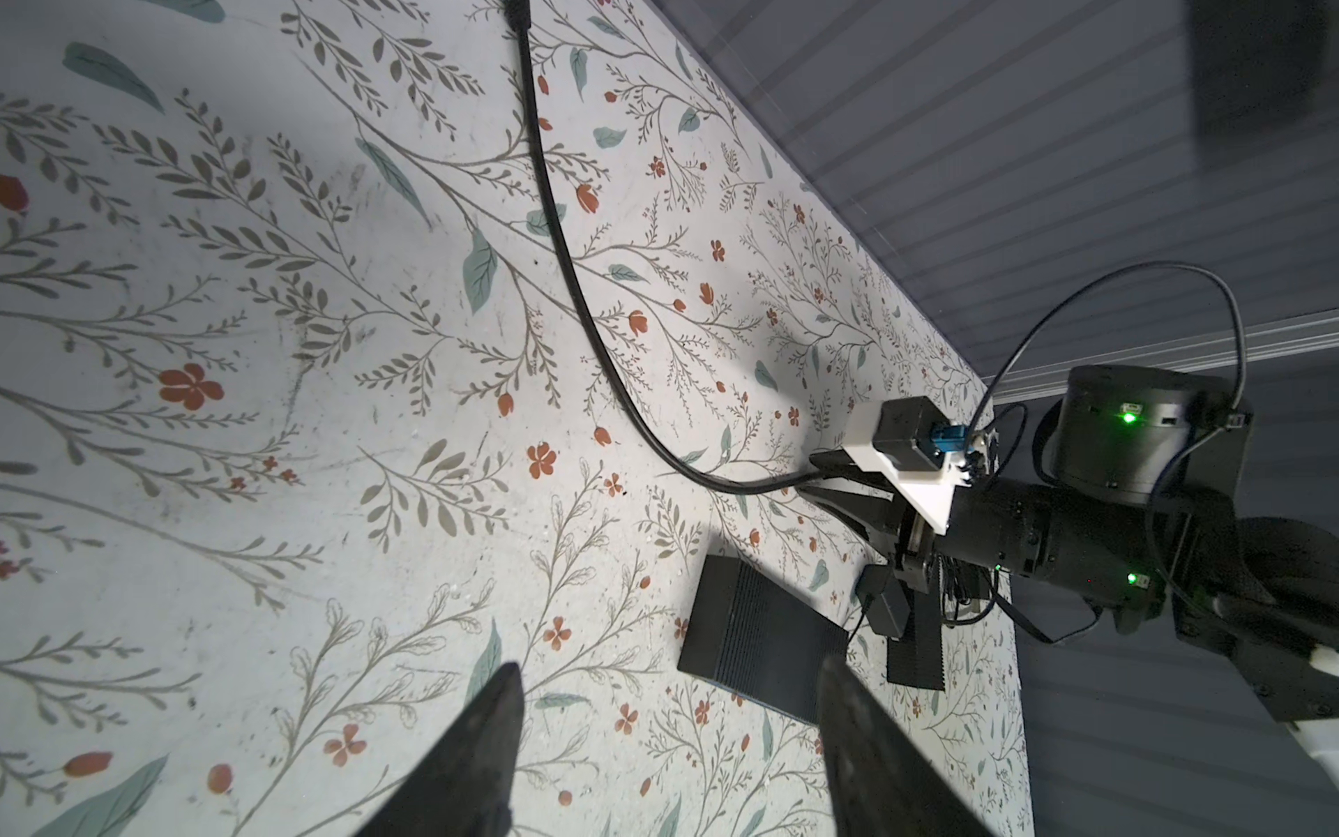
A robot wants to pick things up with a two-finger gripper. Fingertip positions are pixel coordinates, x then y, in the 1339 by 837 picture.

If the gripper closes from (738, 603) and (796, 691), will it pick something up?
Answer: No

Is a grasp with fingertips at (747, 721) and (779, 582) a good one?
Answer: Yes

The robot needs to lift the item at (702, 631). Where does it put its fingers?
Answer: [[708, 706], [740, 555]]

